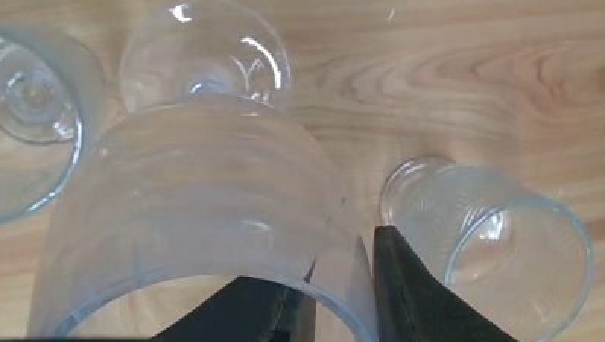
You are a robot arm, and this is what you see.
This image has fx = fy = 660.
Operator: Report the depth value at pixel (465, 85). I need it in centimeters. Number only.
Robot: 36.2
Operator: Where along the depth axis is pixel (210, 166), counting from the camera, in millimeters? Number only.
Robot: 126
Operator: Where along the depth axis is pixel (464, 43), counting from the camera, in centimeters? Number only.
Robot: 35.6
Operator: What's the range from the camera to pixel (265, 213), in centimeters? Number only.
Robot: 11.7
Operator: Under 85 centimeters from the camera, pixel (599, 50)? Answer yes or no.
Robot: yes
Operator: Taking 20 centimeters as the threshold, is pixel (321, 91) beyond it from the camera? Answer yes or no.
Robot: yes
